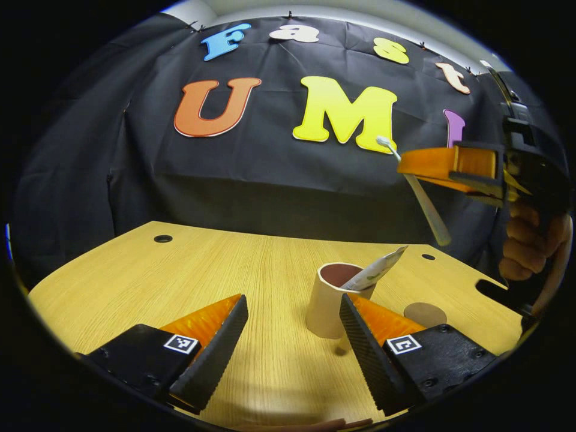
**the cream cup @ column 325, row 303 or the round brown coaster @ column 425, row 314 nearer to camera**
the cream cup

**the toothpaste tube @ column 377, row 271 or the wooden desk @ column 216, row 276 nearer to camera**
the toothpaste tube

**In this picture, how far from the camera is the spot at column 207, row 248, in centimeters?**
42.9cm

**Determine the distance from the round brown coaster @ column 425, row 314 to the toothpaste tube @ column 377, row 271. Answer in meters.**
0.221m

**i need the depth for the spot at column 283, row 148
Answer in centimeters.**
54.1cm

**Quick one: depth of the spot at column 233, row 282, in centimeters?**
31.0cm

